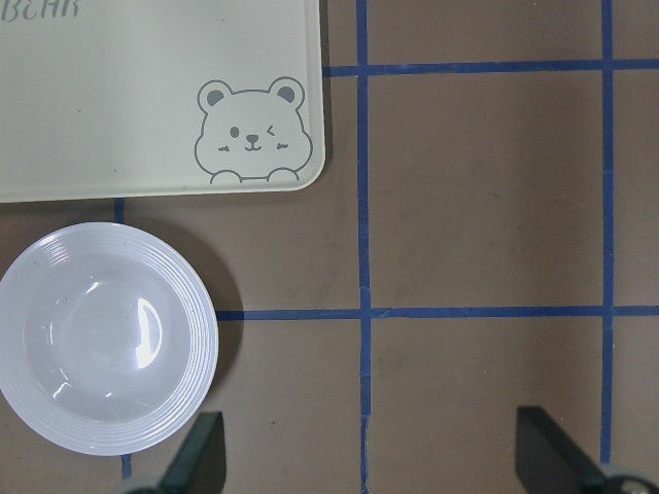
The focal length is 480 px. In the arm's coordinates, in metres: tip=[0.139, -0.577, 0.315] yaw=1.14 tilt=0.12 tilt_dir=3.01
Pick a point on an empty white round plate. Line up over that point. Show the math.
Empty white round plate: at (103, 355)
Spot straight below the gripper: (357, 312)
Error right in the image ≈ -0.255 m
Error up in the image ≈ -0.040 m
Image right, in the arm's axes = (cos(yaw), sin(yaw)) = (cos(1.14), sin(1.14)) = (0.418, 0.909)
Image up, in the arm's axes = (-sin(yaw), cos(yaw)) = (-0.909, 0.418)
Move = error right × image right + error up × image up = -0.255 × (0.418, 0.909) + (-0.040) × (-0.909, 0.418) = (-0.070, -0.249) m
Goal = tip + move = (0.139, -0.577) + (-0.070, -0.249) = (0.069, -0.826) m
Distance to move = √((-0.070)² + (-0.249)²) = 0.259 m
Lined up before moving (within 0.02 m)? 0.259 ≥ 0.02, so no
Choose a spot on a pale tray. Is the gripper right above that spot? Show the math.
Pale tray: at (124, 103)
Spot straight below the gripper: (357, 312)
Error right in the image ≈ -0.226 m
Error up in the image ≈ 0.210 m
Image right, in the arm's axes = (cos(yaw), sin(yaw)) = (cos(1.14), sin(1.14)) = (0.418, 0.909)
Image up, in the arm's axes = (-sin(yaw), cos(yaw)) = (-0.909, 0.418)
Move = error right × image right + error up × image up = -0.226 × (0.418, 0.909) + 0.210 × (-0.909, 0.418) = (-0.285, -0.118) m
Goal = tip + move = (0.139, -0.577) + (-0.285, -0.118) = (-0.146, -0.695) m
Distance to move = √((-0.285)² + (-0.118)²) = 0.308 m
Lined up (within 0.02 m)? 0.308 ≥ 0.02, so no
